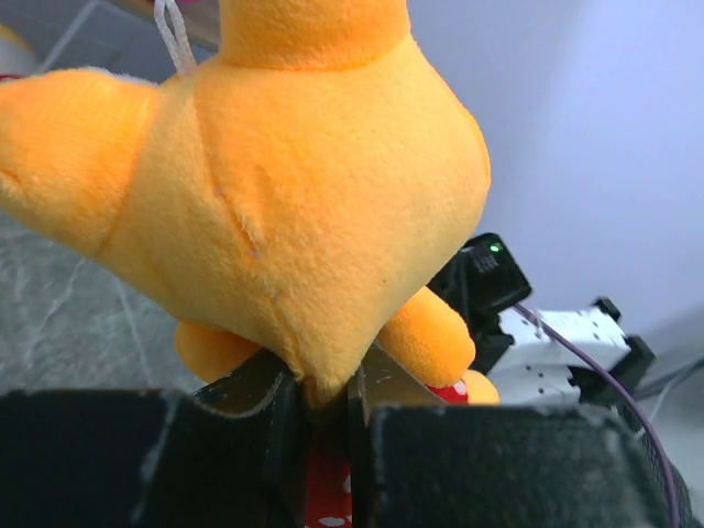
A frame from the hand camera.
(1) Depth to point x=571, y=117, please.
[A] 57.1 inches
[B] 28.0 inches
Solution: [B] 28.0 inches
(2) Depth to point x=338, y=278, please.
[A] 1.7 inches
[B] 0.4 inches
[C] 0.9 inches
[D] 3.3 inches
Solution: [D] 3.3 inches
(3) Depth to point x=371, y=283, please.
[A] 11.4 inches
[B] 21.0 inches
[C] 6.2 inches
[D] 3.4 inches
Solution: [D] 3.4 inches
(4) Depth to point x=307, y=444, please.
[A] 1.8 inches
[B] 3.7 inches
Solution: [B] 3.7 inches
